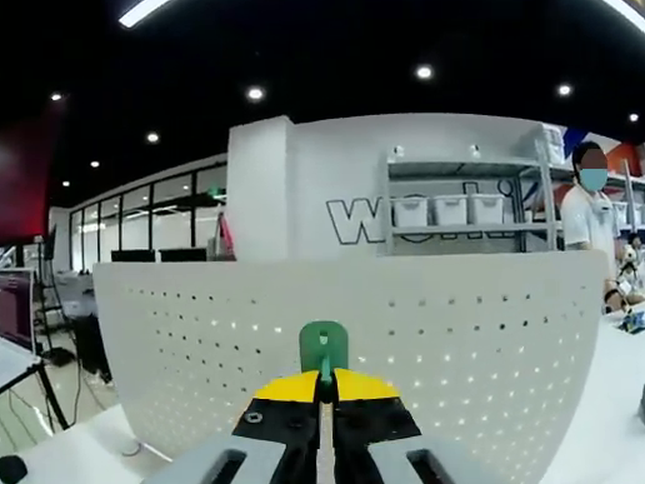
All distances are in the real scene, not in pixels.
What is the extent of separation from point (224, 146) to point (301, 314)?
147.56 inches

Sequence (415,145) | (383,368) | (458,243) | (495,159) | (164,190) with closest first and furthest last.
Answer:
(383,368) < (495,159) < (458,243) < (415,145) < (164,190)

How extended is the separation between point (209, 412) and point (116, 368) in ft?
0.739

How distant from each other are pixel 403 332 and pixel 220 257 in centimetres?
256.2

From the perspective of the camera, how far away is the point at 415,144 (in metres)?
2.503

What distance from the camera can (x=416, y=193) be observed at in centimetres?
247.1

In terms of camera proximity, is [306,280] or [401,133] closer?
[306,280]

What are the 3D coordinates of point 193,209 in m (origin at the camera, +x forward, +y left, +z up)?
(3.610, 1.939, 0.494)

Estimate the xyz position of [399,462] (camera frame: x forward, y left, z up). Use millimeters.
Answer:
(48, -19, -56)

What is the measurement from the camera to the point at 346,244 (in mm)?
2635

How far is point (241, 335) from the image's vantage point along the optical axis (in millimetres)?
248

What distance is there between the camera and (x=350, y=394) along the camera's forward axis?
0.286 ft

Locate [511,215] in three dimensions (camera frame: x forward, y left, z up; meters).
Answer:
(2.248, -1.982, 0.288)

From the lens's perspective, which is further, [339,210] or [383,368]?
[339,210]

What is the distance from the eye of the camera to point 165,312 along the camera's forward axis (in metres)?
0.276

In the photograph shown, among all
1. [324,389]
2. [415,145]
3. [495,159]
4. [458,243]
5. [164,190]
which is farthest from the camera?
[164,190]

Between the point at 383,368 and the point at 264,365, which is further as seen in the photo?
the point at 264,365

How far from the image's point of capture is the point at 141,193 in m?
3.952

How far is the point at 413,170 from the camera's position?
2161 millimetres

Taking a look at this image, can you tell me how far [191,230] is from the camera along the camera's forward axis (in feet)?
11.803

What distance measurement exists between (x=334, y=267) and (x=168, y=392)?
30.3 centimetres

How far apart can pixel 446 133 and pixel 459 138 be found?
0.481ft

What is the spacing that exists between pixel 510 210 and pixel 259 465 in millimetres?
2995
